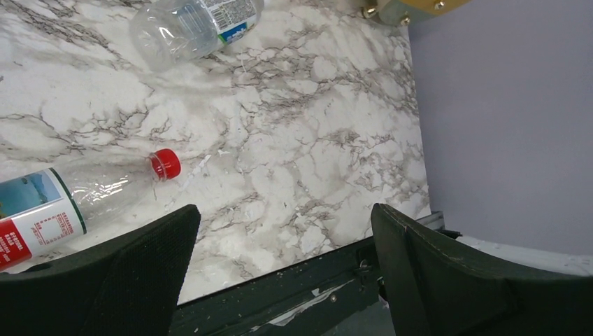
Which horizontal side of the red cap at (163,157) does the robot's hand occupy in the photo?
right
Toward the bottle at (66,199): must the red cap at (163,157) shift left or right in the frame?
left
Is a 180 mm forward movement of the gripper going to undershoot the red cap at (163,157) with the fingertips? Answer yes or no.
No.
